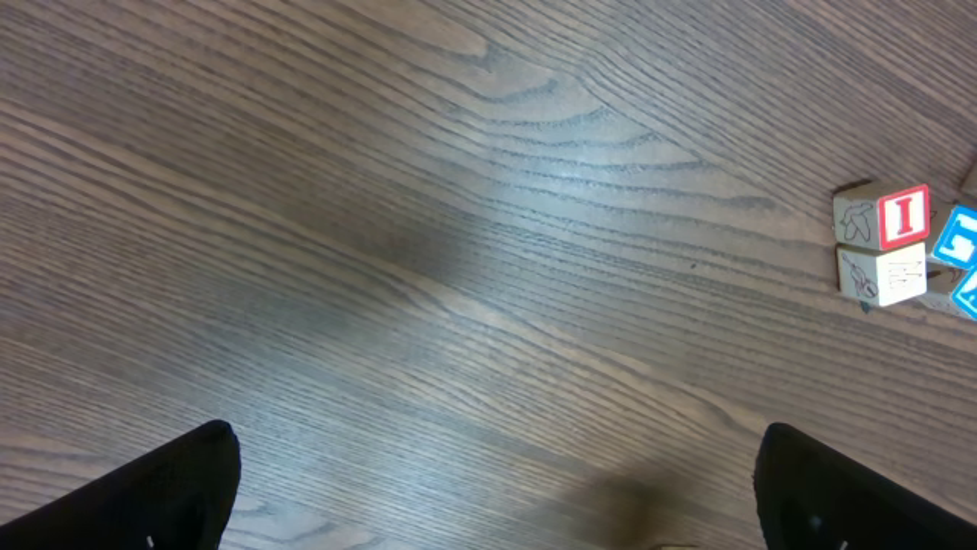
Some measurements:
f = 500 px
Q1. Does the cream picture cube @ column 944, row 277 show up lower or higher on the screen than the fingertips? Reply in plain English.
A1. In the 2D image, the cream picture cube @ column 944, row 277 appears higher than the fingertips.

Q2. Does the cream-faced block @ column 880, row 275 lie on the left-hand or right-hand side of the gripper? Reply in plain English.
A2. Pretty sure it's right.

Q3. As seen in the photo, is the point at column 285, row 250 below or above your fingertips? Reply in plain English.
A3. The point at column 285, row 250 appears above the fingertips in the photo.

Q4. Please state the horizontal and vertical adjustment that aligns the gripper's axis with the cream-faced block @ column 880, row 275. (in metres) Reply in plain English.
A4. Move the gripper 0.217 m to the right and 0.048 m down.

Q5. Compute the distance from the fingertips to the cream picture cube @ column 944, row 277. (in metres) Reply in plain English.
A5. 0.332 m away.

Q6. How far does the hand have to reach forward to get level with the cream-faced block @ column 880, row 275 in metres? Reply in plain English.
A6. The cream-faced block @ column 880, row 275 is 0.176 m ahead.

